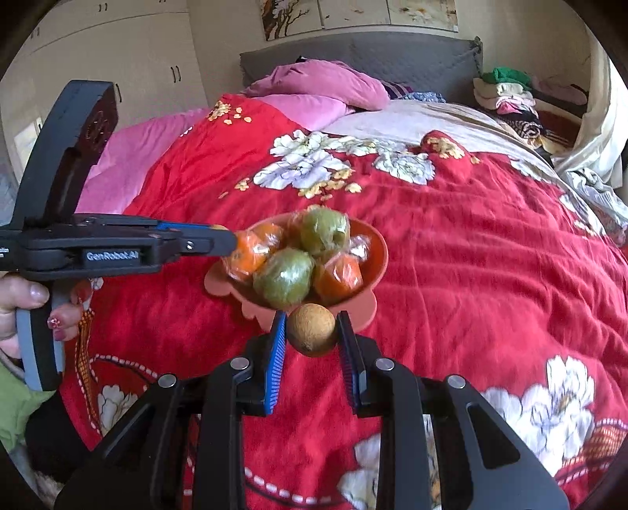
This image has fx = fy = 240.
> what depth is the surface at (409,268) at
[A] 19.8cm
[B] 8.0cm
[C] 5.0cm
[D] 12.6cm
A
> what depth is the surface at (431,363) at
[A] 13.0cm
[B] 20.5cm
[C] 8.3cm
[D] 32.3cm
A
> what depth is the surface at (401,169) at
[A] 33.9cm
[B] 64.0cm
[C] 120.9cm
[D] 228.3cm
A
